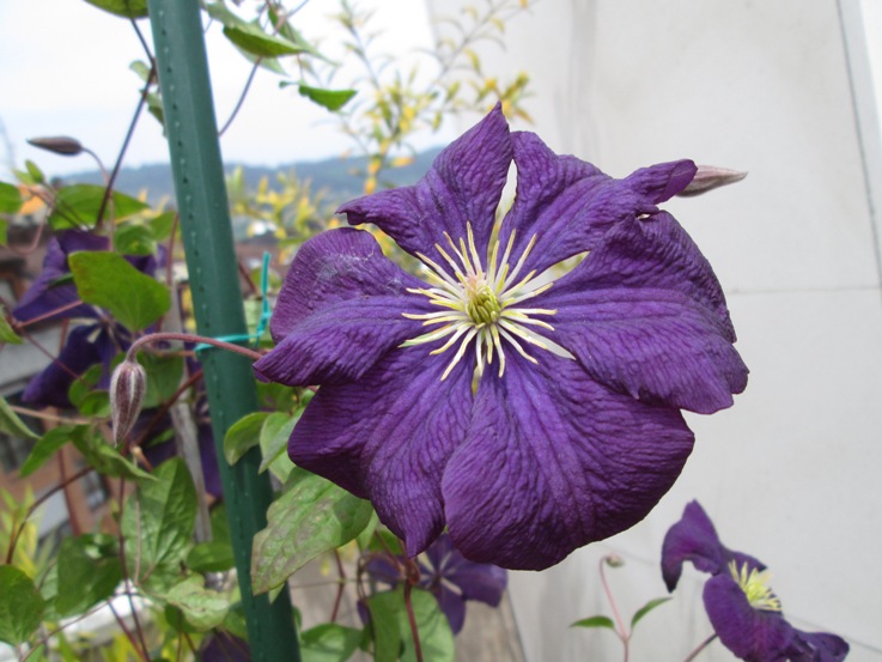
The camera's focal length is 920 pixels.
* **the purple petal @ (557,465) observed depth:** 21cm
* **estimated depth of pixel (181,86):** 27cm
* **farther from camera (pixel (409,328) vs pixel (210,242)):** pixel (210,242)
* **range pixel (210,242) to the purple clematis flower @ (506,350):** 10cm
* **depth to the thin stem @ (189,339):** 25cm
